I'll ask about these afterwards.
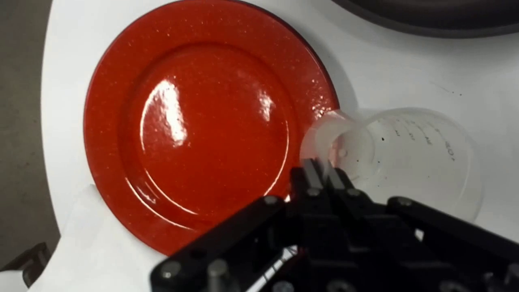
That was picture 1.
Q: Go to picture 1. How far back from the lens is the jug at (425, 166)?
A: Roughly 0.215 meters.
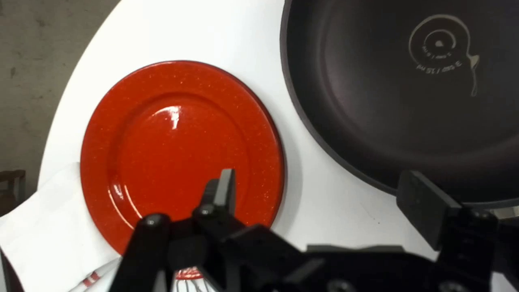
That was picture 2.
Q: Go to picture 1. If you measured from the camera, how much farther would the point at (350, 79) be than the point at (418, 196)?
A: Roughly 0.066 meters.
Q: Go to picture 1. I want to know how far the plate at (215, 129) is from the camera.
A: Roughly 0.303 meters.
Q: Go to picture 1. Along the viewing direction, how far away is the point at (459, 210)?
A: Roughly 0.206 meters.
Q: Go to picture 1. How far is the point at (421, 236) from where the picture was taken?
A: Roughly 0.113 meters.
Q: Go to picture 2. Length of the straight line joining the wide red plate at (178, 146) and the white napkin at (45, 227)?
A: Roughly 0.227 meters.
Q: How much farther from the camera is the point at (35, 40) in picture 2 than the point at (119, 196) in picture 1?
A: 1.085 meters.
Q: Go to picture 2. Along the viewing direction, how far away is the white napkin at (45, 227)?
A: Roughly 0.409 meters.
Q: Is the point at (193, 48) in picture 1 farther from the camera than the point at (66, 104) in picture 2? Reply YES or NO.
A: NO.
